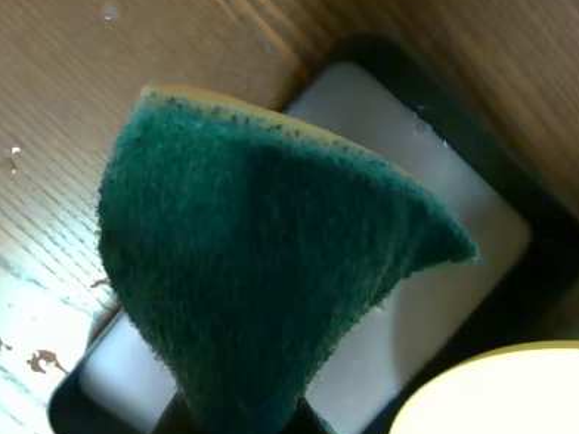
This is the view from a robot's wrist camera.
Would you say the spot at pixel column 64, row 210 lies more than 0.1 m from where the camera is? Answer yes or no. yes
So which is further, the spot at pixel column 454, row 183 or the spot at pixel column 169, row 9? spot at pixel column 454, row 183
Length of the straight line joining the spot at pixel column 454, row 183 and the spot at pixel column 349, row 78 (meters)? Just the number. 0.089
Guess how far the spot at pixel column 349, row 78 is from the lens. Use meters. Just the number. 0.274
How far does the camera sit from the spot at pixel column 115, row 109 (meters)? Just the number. 0.257
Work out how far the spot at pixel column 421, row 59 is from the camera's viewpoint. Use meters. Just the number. 0.284
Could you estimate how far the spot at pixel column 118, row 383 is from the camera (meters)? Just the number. 0.282
